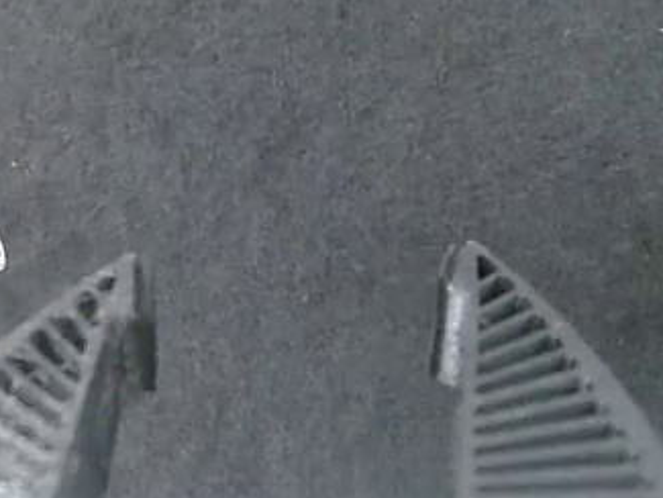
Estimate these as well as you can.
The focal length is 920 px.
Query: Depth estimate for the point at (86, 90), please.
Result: 9.0 inches
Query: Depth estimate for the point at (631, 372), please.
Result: 7.8 inches
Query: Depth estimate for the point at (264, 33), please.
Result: 9.1 inches
